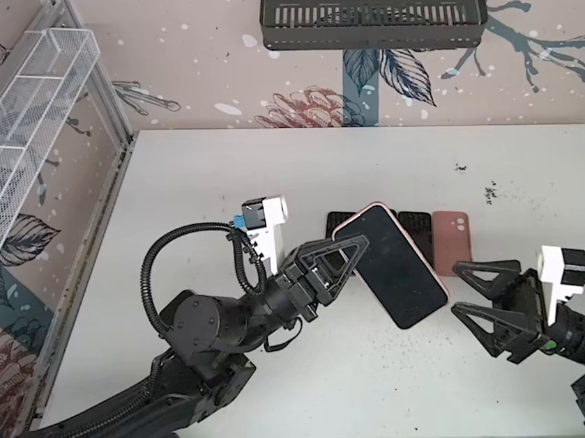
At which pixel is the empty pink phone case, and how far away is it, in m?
(452, 230), 1.061 m
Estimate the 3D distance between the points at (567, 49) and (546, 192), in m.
0.32
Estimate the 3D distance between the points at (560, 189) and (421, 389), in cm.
56.2
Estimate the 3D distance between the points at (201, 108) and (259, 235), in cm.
73.4
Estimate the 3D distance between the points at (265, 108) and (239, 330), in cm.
77.6
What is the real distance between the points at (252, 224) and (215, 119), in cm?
74.6
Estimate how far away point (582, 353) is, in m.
0.59
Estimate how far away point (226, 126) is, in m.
1.29
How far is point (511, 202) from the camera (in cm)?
111.4
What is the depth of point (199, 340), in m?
0.52
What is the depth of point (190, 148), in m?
1.24
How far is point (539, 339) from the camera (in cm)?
55.6
